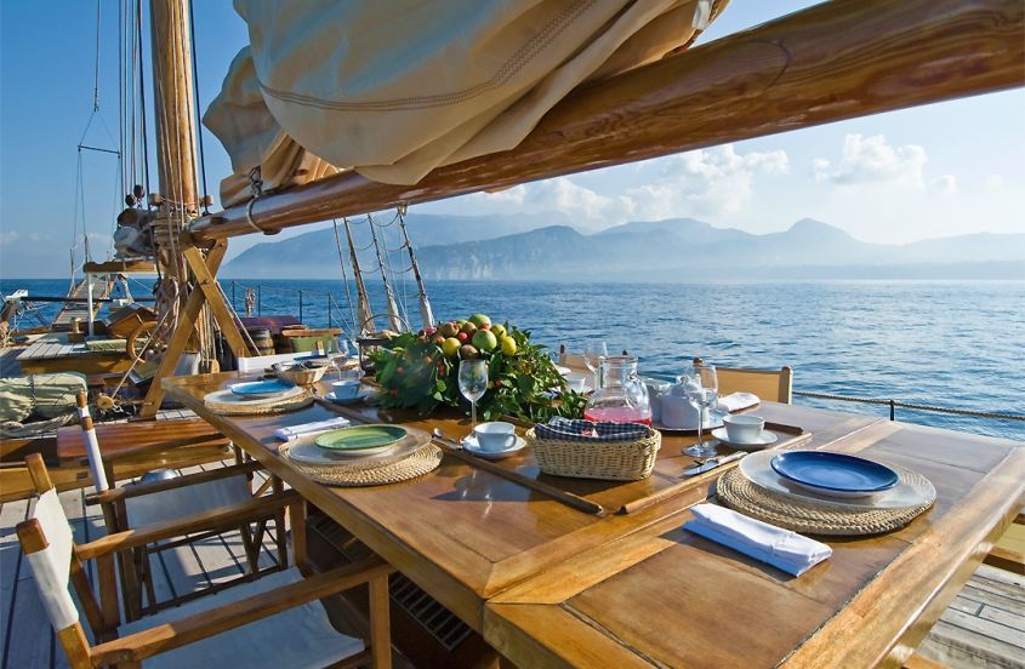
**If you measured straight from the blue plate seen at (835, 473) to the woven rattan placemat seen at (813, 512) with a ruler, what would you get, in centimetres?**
17.2

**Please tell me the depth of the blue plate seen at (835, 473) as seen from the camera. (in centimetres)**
128.2

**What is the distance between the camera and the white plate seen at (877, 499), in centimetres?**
119.7

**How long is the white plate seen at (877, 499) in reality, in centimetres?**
33.5

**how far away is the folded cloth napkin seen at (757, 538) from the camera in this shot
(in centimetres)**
103.2

